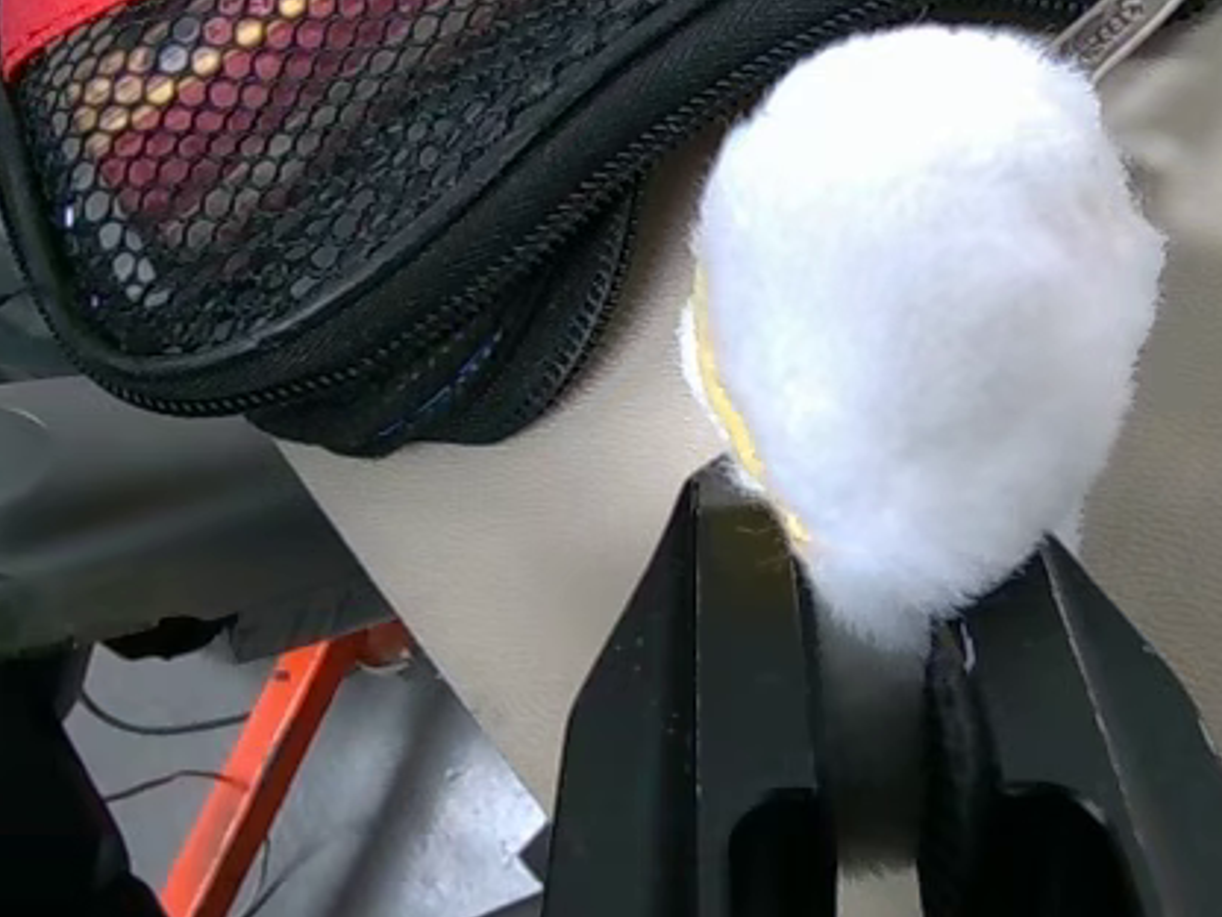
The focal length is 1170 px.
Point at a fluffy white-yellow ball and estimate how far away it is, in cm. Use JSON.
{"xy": [923, 292], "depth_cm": 6.4}
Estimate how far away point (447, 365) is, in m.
0.141
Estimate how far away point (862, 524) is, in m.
0.068
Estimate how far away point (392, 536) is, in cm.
14.3
